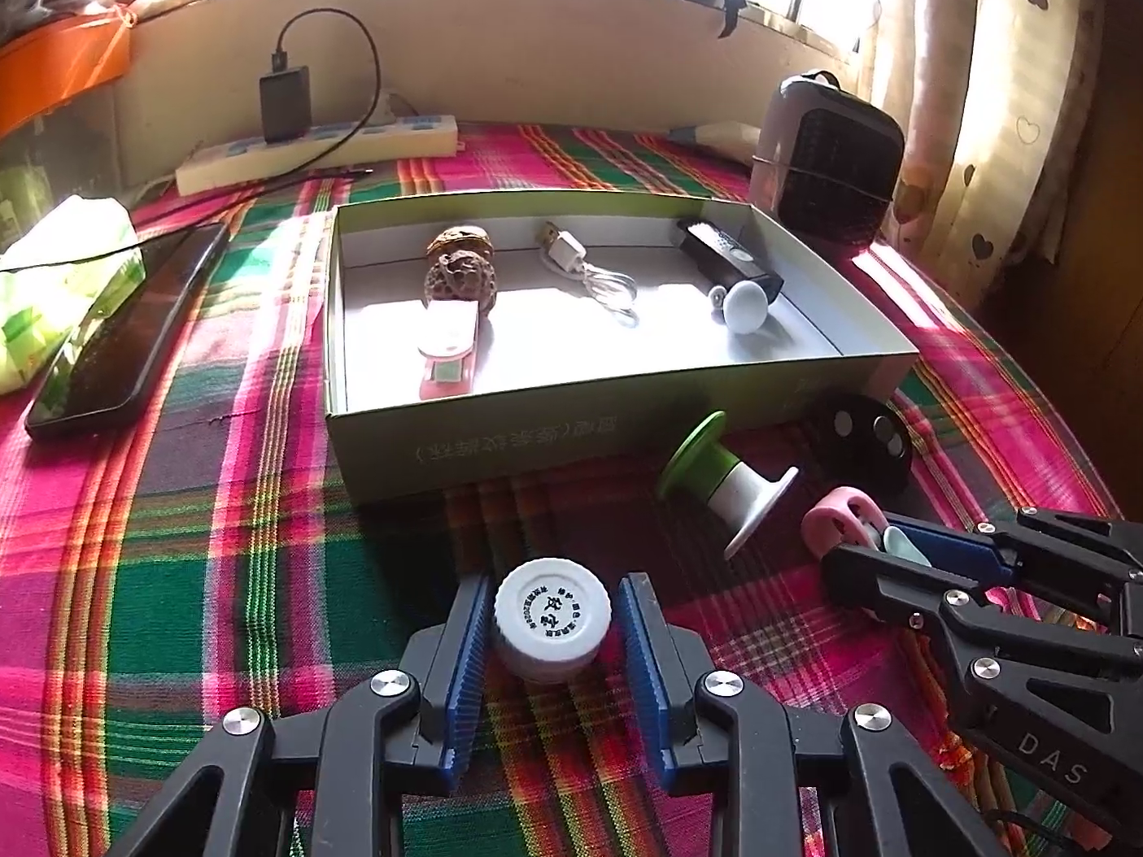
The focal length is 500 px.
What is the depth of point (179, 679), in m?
0.10
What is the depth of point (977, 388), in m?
0.26
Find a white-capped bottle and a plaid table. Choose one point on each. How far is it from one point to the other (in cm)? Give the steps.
White-capped bottle: at (552, 622), depth: about 10.9 cm
Plaid table: at (147, 559), depth: about 11.7 cm
Offset in the image plane: about 12.8 cm
Depth offset = 11.7 - 10.9 = 0.8 cm
Distance = sqrt(offset in the image plane^2 + depth offset^2) = sqrt(12.8^2 + 0.8^2) = 12.8 cm
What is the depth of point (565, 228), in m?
0.25
